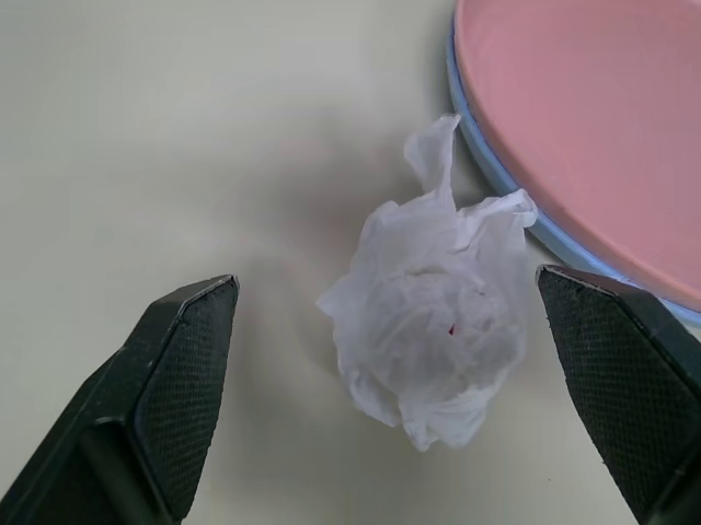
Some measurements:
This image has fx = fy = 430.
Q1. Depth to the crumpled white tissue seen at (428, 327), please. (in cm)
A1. Roughly 9.6 centimeters.

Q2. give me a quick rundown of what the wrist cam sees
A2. A crumpled, thin white wad that looks like tissue or plastic film sits on a pale surface between two black gripper fingers. At the upper right, a pink round dish is stacked on a light blue one, both cut off by the frame.

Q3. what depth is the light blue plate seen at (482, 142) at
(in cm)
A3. About 14.1 centimeters.

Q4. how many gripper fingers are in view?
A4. Two

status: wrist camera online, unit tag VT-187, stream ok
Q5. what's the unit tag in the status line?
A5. The unit tag is VT-187.

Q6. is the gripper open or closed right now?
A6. It's open, with the fingers apart and nothing clamped between them.

